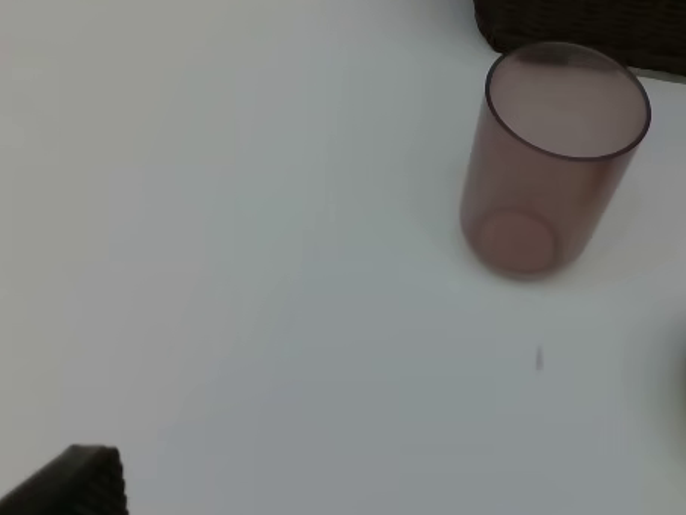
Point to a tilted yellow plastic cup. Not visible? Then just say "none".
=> none
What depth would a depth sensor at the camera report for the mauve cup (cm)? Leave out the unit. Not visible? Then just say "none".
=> 35.1
